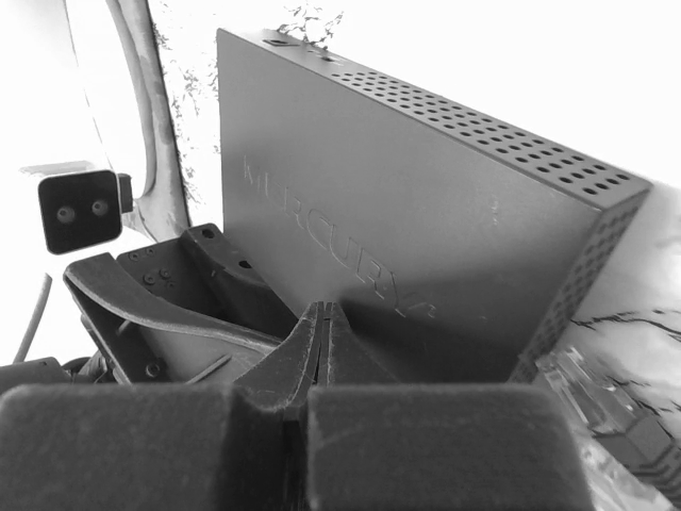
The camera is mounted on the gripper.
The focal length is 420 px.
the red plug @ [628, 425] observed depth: 9.3 cm
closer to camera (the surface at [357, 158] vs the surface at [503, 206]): The surface at [503, 206]
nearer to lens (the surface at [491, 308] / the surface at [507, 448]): The surface at [507, 448]
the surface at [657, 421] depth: 9.8 cm
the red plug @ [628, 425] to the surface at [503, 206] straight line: 5.8 cm
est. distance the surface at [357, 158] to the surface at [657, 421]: 9.9 cm
